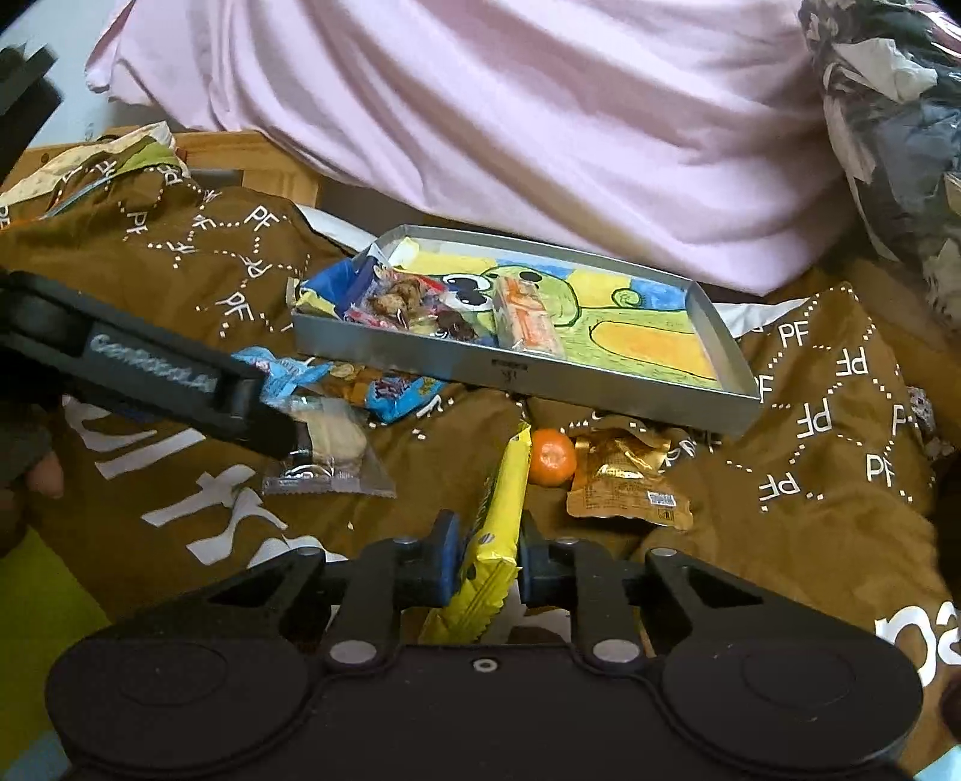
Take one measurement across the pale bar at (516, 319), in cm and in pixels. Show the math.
Physical span ≈ 4.3 cm
Endpoints: (496, 323), (550, 314)
Span in pixels = sqrt((550 - 496)^2 + (323 - 314)^2) = 55 px
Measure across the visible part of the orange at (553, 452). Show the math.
Physical span ≈ 3.3 cm
Endpoints: (551, 487), (555, 429)
Span in pixels = sqrt((555 - 551)^2 + (487 - 429)^2) = 58 px
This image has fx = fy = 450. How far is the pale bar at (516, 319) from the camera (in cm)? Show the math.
Depth = focal length * physical span / span in pixels = 450 * 4.3 / 55 = 35.2 cm
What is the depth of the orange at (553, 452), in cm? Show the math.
Depth = focal length * physical span / span in pixels = 450 * 3.3 / 58 = 25.6 cm
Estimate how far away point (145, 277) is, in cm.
26.6
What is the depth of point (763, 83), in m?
0.392
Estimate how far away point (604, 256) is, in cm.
47.1
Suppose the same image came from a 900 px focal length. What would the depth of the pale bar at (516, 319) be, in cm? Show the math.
Depth = focal length * physical span / span in pixels = 900 * 4.3 / 55 = 70.4 cm
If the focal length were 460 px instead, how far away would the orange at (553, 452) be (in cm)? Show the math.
Depth = focal length * physical span / span in pixels = 460 * 3.3 / 58 = 26.2 cm
